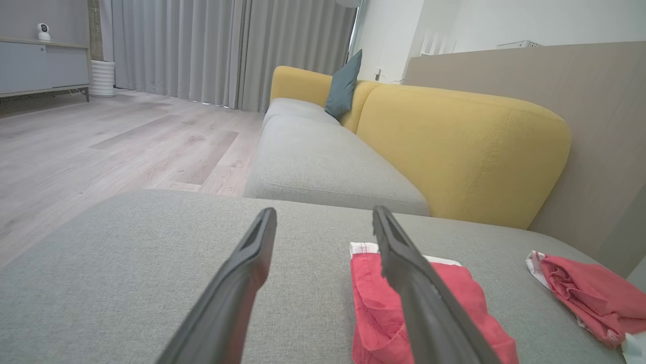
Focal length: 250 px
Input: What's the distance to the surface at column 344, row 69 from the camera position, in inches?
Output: 75.9in, roughly.
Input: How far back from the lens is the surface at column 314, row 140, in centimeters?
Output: Somewhere near 101.6cm.
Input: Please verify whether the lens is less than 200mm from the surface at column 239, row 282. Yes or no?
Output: Yes
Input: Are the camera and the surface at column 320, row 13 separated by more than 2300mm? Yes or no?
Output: Yes
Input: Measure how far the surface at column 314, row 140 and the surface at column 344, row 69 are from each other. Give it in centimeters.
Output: I'd say 120.5cm.
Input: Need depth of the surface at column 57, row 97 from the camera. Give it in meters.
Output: Its depth is about 2.178m.
